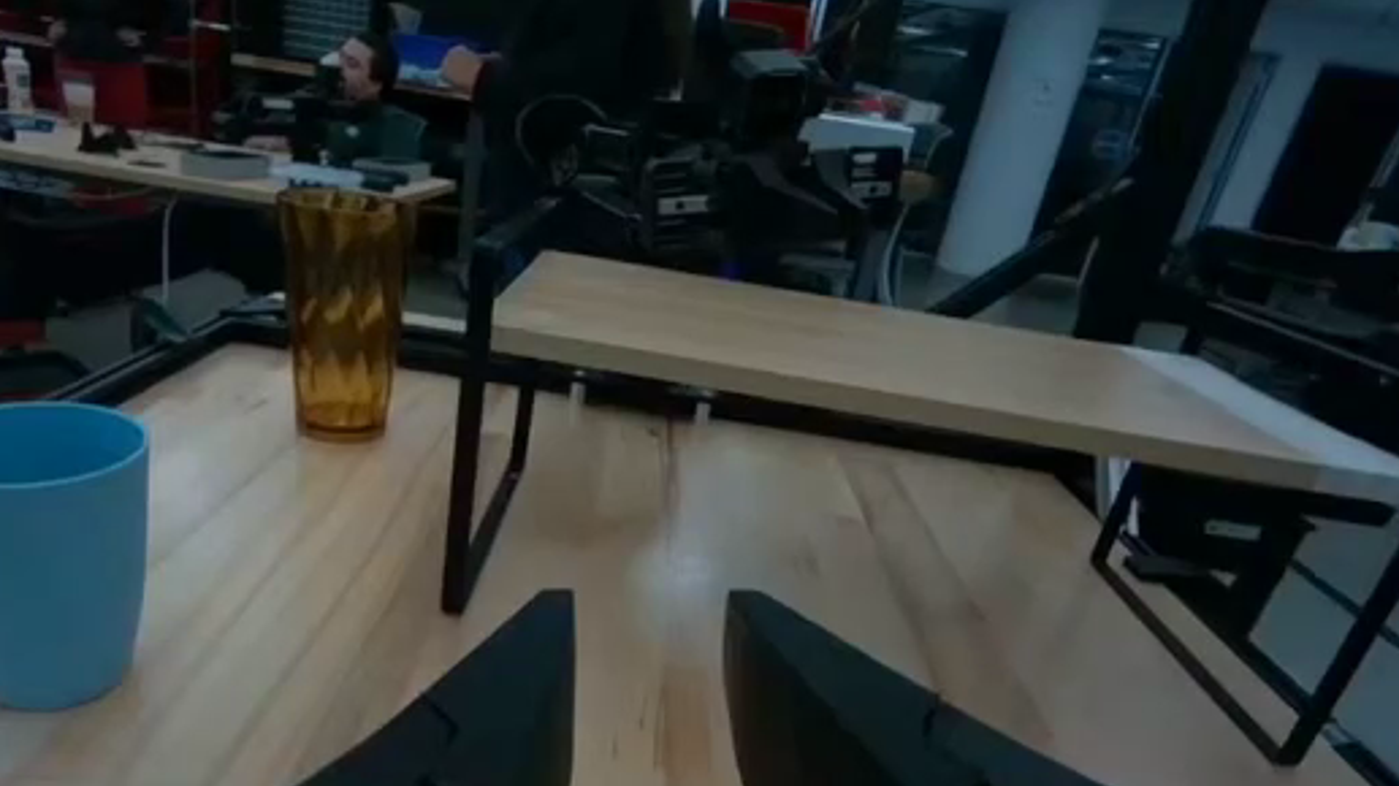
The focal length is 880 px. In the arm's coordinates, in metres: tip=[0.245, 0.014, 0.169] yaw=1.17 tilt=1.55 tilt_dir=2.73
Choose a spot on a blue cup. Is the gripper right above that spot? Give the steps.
Blue cup: at (31, 546)
Spot straight below the gripper: below the picture
Error right in the picture: about -0.187 m
Error up in the picture: about 0.175 m
Picture right, in the arm's axes = (cos(yaw), sin(yaw)) = (cos(1.17), sin(1.17)) = (0.390, 0.921)
Picture up, in the arm's axes = (-sin(yaw), cos(yaw)) = (-0.921, 0.390)
Move = error right * picture right + error up * picture up = -0.187 * (0.390, 0.921) + 0.175 * (-0.921, 0.390) = (-0.234, -0.104) m
New position = tip + move = (0.245, 0.014) + (-0.234, -0.104) = (0.011, -0.090) m
Length of the move = sqrt((-0.234)^2 + (-0.104)^2) = 0.256 m
Lined up (within 0.02 m)? 0.256 >= 0.02, so no
